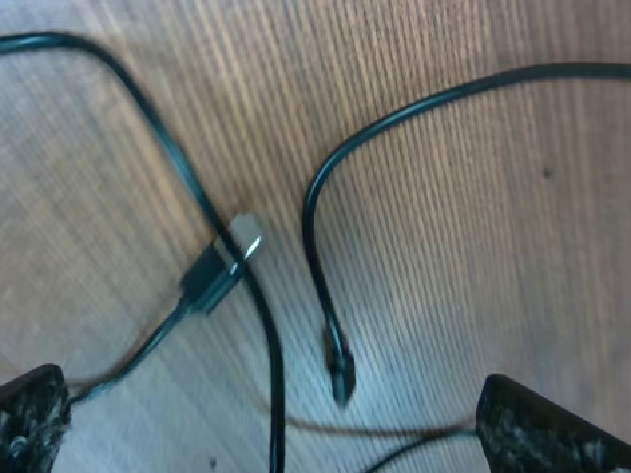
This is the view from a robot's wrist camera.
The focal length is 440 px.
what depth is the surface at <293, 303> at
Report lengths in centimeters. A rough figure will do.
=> 14 centimeters
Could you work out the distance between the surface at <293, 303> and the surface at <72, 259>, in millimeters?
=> 68 millimeters
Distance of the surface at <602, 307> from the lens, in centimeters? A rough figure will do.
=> 17 centimeters
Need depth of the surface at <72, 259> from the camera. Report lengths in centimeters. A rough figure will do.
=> 12 centimeters
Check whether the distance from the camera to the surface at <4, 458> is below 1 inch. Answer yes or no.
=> No
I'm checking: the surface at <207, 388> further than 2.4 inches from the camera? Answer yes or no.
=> Yes
